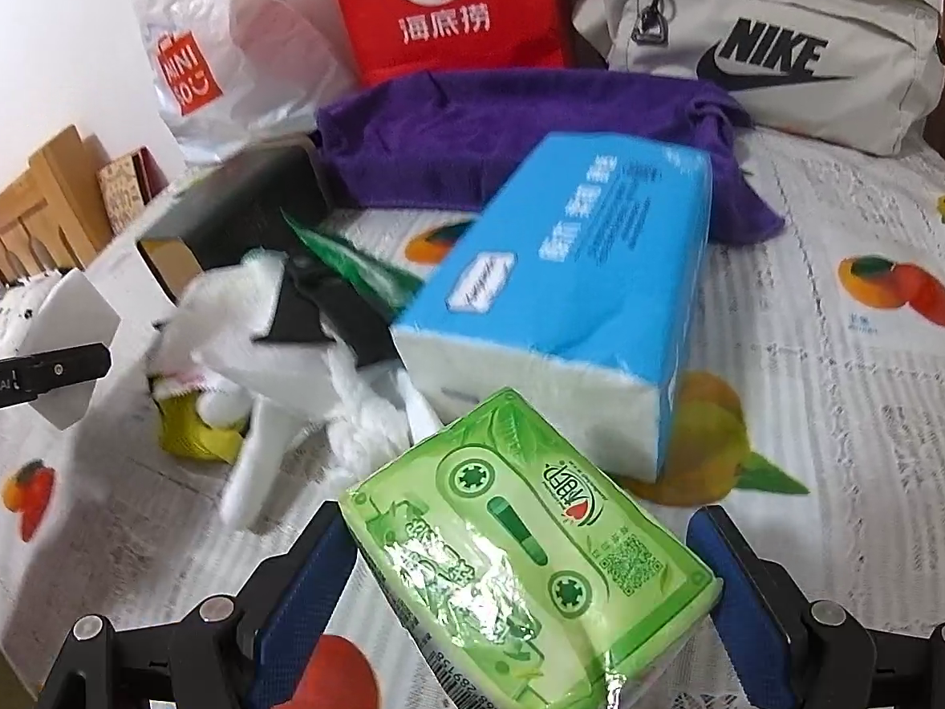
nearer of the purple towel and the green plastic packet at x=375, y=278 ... the green plastic packet
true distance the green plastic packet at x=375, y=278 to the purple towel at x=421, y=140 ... 23.8 centimetres
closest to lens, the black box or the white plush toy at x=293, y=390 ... the white plush toy
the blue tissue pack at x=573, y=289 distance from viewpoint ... 15.0 centimetres
